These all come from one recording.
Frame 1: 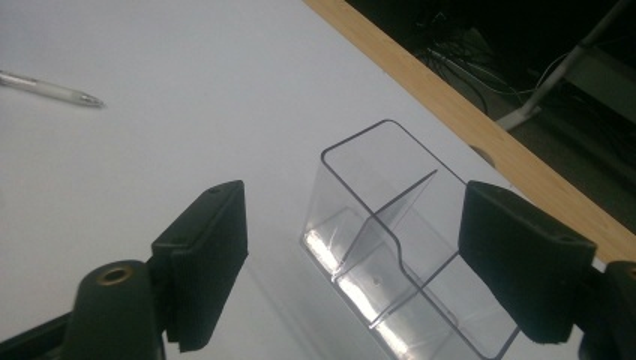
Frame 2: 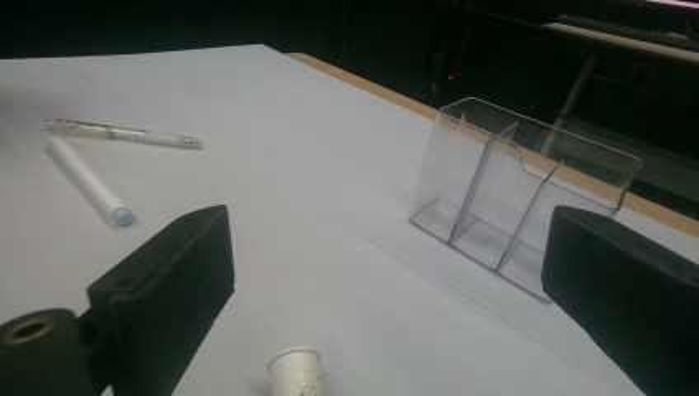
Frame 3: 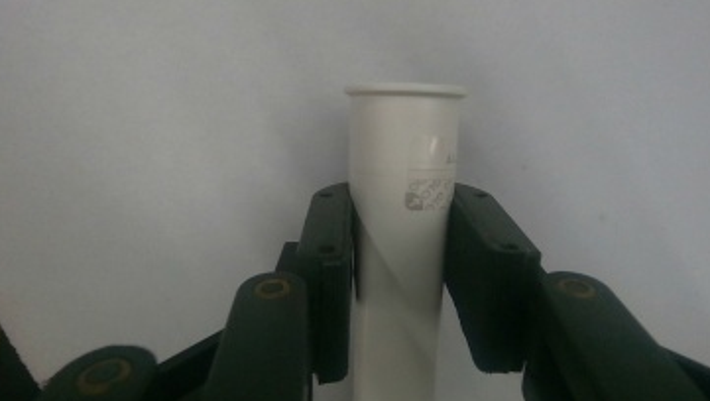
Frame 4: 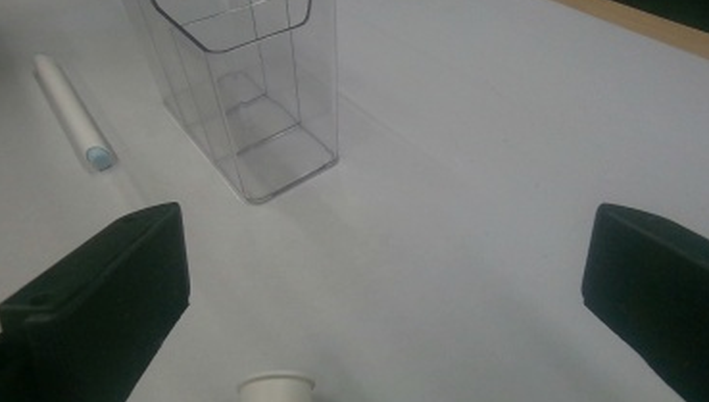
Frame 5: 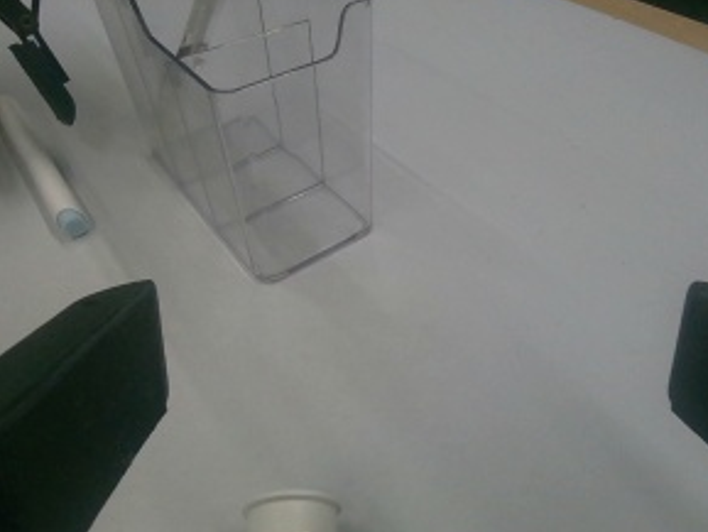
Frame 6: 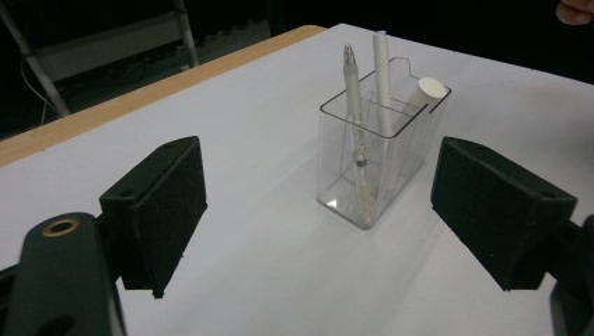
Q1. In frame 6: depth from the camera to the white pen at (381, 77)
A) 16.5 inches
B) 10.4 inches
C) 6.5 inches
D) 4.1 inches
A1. B

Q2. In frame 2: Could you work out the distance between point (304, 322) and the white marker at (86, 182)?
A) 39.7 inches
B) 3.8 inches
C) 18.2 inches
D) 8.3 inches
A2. D

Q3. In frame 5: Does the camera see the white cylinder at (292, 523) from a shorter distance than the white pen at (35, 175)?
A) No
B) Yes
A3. B

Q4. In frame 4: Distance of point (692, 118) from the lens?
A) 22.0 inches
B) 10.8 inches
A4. B

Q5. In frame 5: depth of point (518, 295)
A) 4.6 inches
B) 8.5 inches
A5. B

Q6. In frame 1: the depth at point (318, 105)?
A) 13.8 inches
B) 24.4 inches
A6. A

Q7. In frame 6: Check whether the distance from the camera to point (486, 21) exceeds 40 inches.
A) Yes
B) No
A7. B

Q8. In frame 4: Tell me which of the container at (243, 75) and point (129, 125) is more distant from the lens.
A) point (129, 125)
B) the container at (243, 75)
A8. A

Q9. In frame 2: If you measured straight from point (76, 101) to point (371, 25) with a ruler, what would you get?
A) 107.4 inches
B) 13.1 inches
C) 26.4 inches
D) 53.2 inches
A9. D

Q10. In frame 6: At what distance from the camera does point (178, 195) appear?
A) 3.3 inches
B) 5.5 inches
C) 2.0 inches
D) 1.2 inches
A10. A

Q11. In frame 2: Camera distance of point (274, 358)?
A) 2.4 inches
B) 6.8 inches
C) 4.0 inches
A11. B

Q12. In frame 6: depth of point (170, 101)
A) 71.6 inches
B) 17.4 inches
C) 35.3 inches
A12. B

